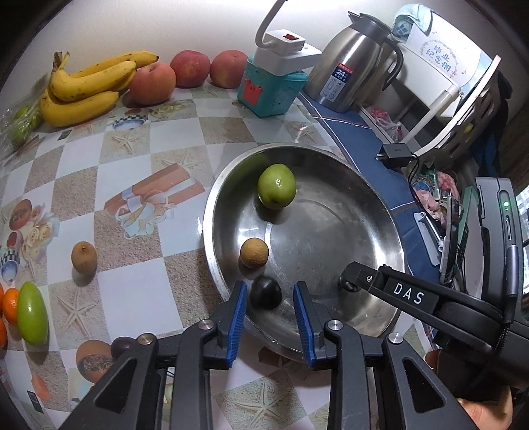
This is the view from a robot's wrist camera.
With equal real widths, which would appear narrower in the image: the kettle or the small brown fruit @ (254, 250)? The kettle
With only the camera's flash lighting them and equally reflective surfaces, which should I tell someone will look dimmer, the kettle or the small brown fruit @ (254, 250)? The kettle
